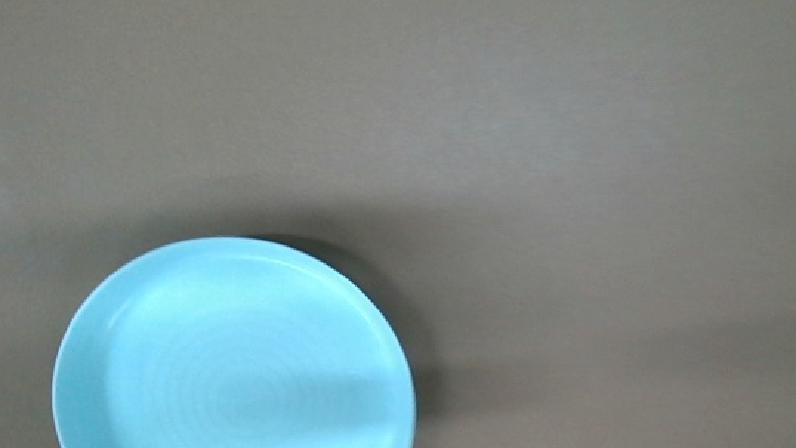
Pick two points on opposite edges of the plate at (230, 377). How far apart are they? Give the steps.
Real span ≈ 18.8 cm
Edges: (54, 387), (414, 410)
Span in pixels = sqrt((414 - 54)^2 + (410 - 387)^2) = 361 px
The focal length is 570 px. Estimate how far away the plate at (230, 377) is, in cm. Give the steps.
Distance from the camera = focal length * real span / span in pixels = 570 * 18.8 / 361 = 29.7 cm
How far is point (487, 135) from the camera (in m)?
0.300
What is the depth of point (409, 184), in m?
0.302
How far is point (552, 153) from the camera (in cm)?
30.4
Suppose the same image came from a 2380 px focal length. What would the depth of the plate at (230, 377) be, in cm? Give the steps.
Distance from the camera = focal length * real span / span in pixels = 2380 * 18.8 / 361 = 123.9 cm
